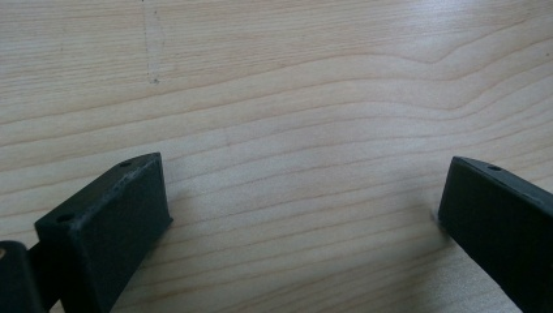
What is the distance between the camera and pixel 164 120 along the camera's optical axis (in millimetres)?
114

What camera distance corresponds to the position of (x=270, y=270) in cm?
9.1

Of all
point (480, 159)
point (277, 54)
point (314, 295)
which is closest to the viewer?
point (314, 295)

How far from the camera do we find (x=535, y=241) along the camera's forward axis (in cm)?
6.0

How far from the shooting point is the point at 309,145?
11.0cm

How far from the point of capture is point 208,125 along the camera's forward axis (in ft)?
0.371

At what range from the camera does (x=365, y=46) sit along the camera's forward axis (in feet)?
0.432

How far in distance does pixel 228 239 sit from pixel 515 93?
0.135 meters

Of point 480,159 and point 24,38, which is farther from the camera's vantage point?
point 24,38

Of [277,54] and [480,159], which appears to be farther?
[277,54]

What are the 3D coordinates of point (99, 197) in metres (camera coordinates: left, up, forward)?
(0.038, -0.009, 0.061)

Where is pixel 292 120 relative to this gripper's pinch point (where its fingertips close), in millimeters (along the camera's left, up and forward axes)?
(4, 21, 2)

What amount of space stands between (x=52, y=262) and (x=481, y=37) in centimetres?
18.2

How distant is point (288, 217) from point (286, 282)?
0.021 metres

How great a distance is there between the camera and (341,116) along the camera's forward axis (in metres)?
0.115

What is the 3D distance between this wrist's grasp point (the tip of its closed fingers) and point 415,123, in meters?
0.051

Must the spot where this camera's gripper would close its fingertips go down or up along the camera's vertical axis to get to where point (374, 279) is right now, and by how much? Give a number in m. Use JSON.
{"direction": "down", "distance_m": 0.033}

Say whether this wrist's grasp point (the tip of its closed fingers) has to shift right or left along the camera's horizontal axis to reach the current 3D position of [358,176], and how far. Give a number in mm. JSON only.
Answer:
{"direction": "right", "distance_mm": 20}

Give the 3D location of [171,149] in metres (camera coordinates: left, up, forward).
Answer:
(0.040, 0.003, 0.109)

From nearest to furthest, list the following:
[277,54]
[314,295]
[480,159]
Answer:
[314,295], [480,159], [277,54]

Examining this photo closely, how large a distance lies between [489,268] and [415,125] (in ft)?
0.195

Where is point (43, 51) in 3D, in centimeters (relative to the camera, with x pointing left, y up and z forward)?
(10.6, 4.8, 12.8)

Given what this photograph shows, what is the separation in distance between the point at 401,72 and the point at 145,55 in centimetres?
11.6

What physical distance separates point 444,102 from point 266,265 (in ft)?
0.323

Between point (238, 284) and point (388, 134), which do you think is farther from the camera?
point (388, 134)

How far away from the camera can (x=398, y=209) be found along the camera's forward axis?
10.0 cm

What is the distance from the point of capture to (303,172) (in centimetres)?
10.5
